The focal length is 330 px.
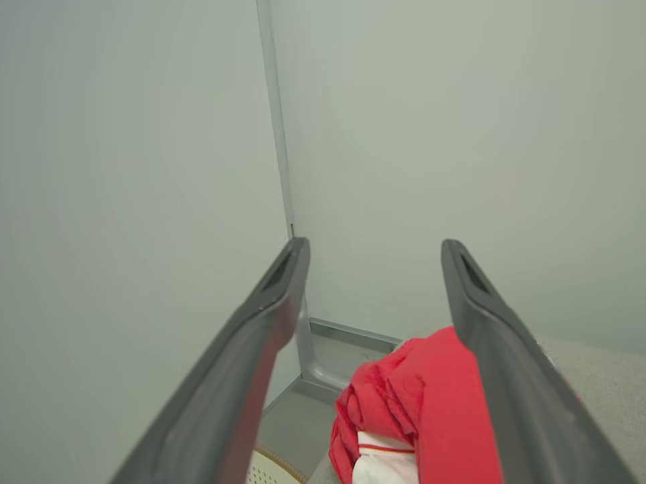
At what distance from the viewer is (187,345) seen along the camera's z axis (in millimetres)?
571

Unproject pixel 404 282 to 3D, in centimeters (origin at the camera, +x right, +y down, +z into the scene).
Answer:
(21.2, 10.6, 84.3)

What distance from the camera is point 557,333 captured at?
2.200ft

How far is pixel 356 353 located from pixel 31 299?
779 millimetres

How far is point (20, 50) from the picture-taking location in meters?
0.352

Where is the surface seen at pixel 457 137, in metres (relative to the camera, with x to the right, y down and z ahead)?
(0.284, -0.222, 0.657)

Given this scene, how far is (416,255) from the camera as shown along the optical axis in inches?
31.41

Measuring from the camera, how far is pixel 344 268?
930 millimetres

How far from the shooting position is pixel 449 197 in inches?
27.83

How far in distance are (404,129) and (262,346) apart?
0.722 meters

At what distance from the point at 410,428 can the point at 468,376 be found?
0.070 metres

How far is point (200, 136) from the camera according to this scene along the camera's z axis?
53.0 centimetres

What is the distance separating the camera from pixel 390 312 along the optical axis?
89.7cm

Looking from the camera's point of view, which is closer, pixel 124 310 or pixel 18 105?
pixel 18 105

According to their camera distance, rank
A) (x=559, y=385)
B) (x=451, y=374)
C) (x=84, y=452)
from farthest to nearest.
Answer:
1. (x=84, y=452)
2. (x=451, y=374)
3. (x=559, y=385)

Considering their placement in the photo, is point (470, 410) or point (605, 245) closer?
point (470, 410)

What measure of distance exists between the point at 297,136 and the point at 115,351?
0.618 m

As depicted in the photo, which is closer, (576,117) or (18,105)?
(18,105)

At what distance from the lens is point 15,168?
369mm

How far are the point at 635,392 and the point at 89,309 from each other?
660 millimetres

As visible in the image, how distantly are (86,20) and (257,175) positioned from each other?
0.316m

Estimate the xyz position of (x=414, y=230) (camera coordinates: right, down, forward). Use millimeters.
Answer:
(222, -29, 780)

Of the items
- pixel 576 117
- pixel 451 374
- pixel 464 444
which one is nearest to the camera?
pixel 464 444
